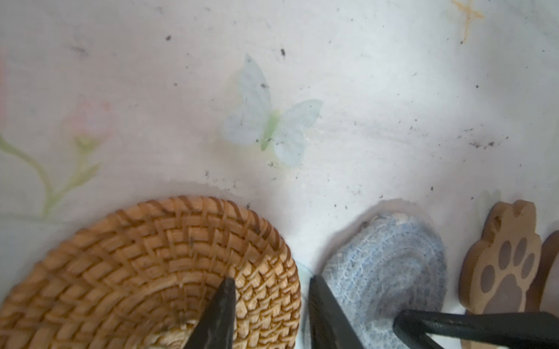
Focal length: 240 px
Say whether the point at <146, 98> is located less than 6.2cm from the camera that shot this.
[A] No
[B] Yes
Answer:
A
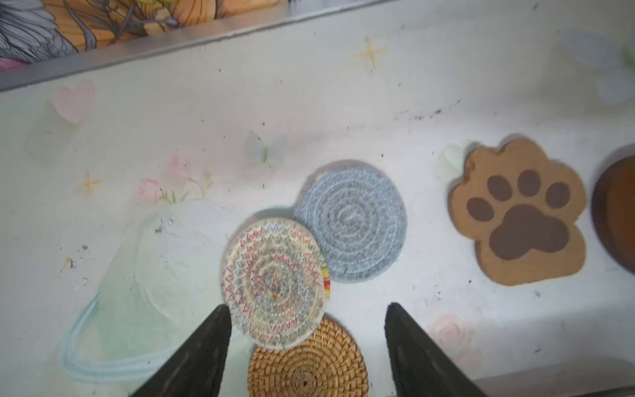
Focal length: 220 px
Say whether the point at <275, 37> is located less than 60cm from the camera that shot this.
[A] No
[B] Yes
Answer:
B
